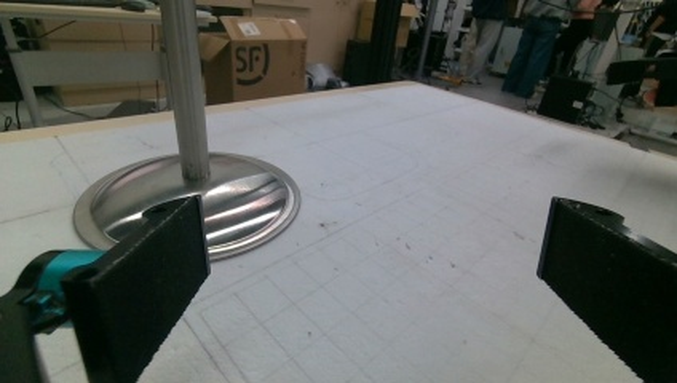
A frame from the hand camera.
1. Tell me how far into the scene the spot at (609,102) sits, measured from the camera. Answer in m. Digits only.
3.109
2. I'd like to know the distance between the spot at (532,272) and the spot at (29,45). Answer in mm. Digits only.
2086
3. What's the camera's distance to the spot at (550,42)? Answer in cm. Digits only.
375.4
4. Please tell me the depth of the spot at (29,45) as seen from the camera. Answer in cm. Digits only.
151.4
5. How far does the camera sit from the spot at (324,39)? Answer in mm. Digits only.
3314
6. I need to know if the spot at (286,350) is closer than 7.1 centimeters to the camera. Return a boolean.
False
